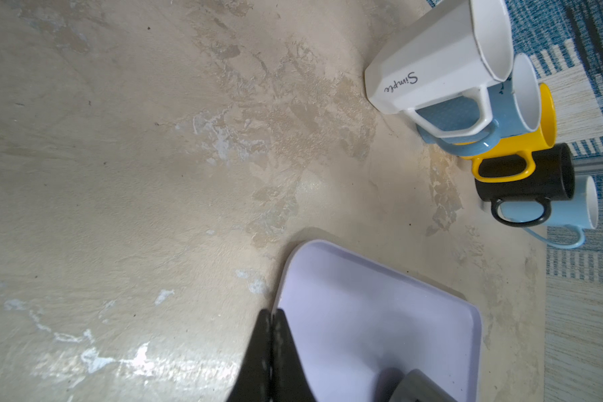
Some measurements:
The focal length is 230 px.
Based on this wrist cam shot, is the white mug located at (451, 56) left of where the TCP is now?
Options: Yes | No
No
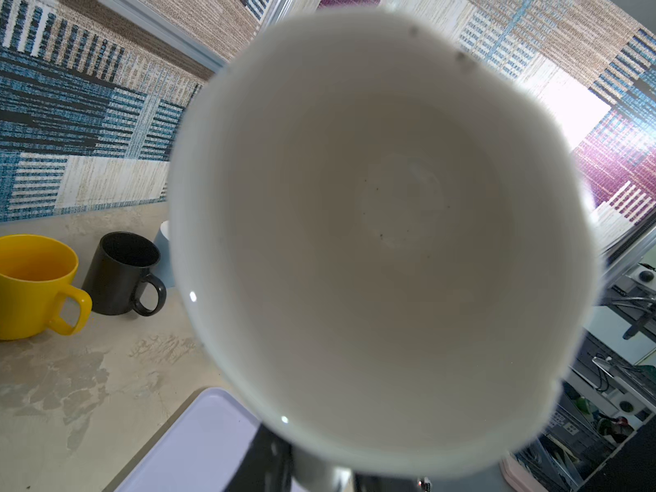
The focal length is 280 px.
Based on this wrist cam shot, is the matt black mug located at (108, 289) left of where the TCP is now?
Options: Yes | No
Yes
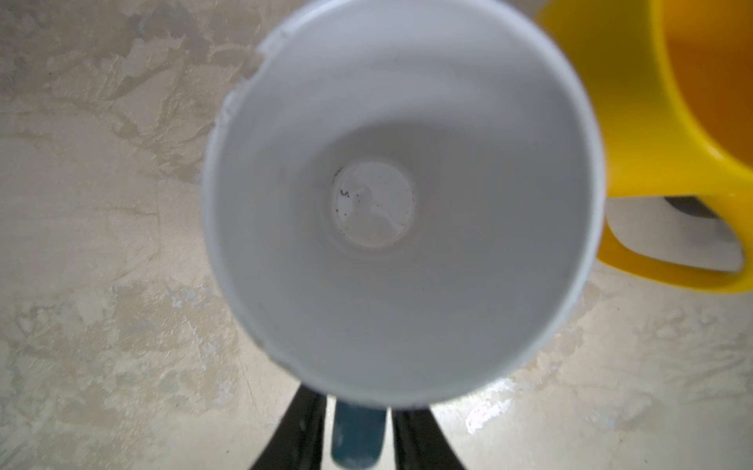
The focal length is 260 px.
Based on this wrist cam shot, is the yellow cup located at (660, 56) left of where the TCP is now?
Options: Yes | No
No
